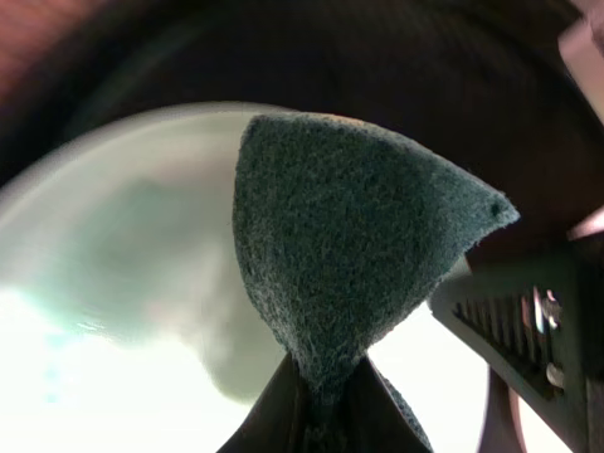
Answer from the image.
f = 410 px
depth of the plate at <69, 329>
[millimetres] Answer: 143 millimetres.
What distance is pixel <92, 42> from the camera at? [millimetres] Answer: 136 millimetres.
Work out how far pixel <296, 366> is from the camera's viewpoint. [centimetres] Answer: 8.0 centimetres.
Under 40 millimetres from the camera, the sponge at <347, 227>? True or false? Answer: False.
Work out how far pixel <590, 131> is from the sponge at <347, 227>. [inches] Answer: 8.1 inches.
